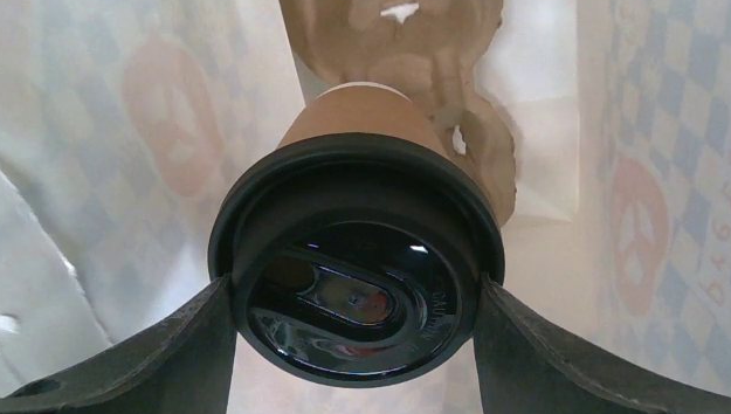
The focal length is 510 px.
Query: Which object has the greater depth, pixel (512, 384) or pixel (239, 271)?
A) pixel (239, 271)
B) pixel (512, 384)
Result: A
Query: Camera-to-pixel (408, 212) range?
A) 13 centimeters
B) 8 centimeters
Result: A
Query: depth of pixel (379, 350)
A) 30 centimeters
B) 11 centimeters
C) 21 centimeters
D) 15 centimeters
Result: D
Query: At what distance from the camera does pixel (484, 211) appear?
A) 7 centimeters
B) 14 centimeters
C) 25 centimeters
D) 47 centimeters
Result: B
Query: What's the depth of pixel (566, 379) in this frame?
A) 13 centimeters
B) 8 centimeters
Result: B
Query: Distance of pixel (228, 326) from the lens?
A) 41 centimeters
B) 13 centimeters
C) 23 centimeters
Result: B
